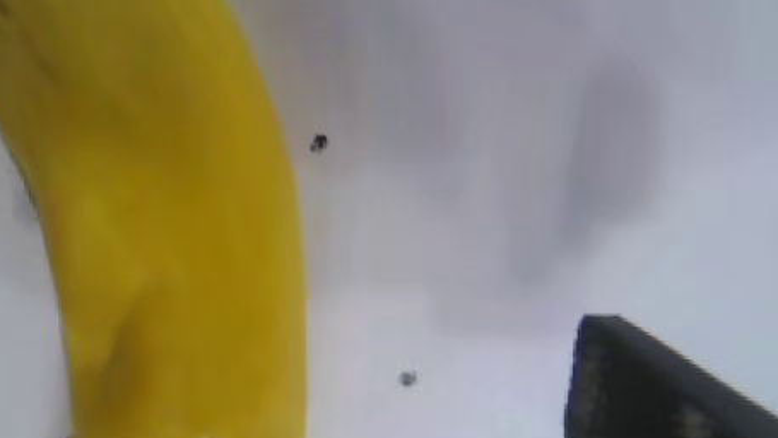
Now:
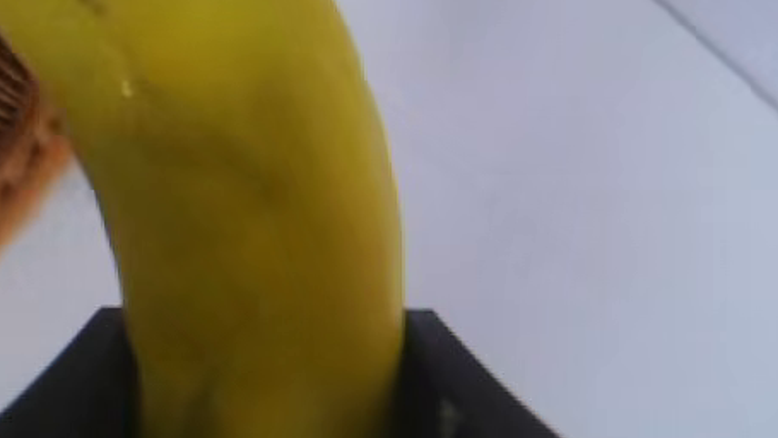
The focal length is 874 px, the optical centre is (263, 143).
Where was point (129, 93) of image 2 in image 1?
moved
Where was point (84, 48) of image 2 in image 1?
moved
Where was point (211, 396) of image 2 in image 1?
moved
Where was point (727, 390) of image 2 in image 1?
out of view
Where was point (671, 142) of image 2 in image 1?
out of view
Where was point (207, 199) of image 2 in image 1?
moved
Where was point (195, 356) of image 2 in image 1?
moved
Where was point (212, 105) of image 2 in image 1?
moved
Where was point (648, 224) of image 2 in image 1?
out of view
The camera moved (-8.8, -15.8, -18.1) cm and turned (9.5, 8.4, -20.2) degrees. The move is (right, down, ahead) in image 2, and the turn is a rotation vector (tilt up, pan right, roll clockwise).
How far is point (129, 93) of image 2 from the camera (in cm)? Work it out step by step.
In image 1: it moved, so can't triangulate
Depth ≈ 9.4 cm
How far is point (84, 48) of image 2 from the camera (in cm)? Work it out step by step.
In image 1: it moved, so can't triangulate
Depth ≈ 9.3 cm
